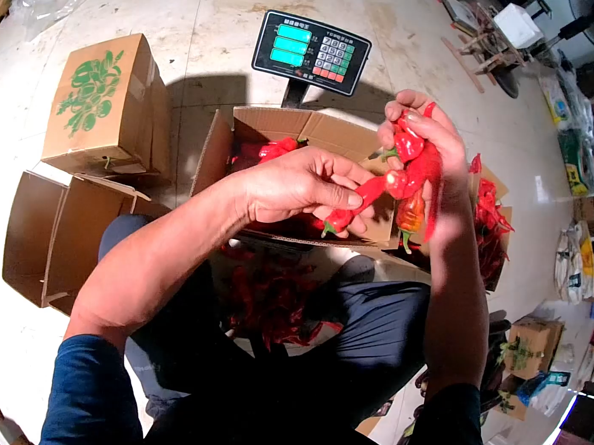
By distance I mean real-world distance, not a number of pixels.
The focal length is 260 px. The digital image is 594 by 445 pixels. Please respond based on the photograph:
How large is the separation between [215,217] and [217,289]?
1.635 feet

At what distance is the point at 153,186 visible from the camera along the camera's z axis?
1.962 ft

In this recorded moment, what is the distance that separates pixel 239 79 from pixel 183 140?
28.4 cm

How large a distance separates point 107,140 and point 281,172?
354 mm

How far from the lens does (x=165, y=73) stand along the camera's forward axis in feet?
2.355

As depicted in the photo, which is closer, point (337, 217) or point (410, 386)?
point (337, 217)

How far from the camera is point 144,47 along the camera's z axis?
15.91 inches

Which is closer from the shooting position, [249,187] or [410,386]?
[249,187]

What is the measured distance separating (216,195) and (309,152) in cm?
10.4

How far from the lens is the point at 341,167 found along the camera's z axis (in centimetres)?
28.0

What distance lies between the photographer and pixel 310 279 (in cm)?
75.6

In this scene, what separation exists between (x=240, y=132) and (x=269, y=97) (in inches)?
15.32

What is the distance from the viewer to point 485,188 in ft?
2.031

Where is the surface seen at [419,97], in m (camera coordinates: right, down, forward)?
(0.136, -0.135, 0.239)

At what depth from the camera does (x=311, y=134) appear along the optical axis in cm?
49.1

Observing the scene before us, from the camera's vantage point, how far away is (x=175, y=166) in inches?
28.23

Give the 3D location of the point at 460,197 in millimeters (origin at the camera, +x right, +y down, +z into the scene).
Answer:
(179, -27, 244)

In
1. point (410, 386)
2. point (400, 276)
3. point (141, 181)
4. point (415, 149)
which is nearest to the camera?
point (415, 149)

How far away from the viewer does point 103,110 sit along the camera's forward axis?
359mm

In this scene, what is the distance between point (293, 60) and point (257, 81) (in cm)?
34.4

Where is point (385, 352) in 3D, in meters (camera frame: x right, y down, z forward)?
(0.136, 0.193, 0.341)

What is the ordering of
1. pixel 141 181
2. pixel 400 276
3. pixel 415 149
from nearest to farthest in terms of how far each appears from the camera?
pixel 415 149, pixel 141 181, pixel 400 276

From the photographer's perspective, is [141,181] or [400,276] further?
[400,276]
